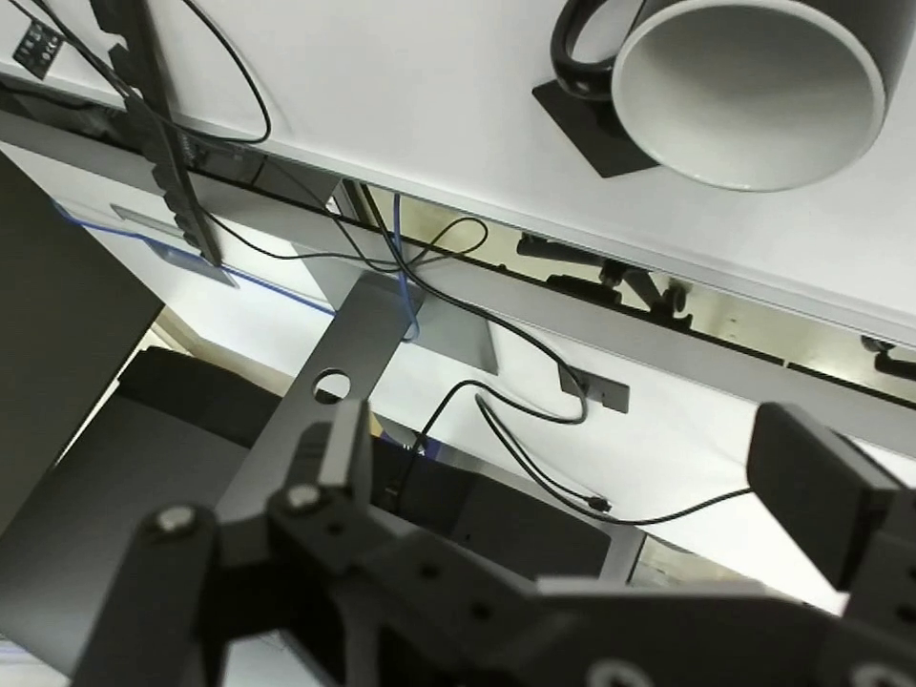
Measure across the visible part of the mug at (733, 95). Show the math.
Actual span: about 11.1 cm
Opposite edges: (572, 95), (892, 95)
Span in the image = 892 - 572 = 320 px
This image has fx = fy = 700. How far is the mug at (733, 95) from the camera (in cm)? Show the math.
Depth = focal length * actual span / span in the image = 700 * 11.1 / 320 = 24.3 cm
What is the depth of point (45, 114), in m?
0.923
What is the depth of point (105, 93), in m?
0.638
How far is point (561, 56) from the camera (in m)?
0.272
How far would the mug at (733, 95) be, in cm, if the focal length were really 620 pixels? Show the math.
Depth = focal length * actual span / span in the image = 620 * 11.1 / 320 = 21.5 cm
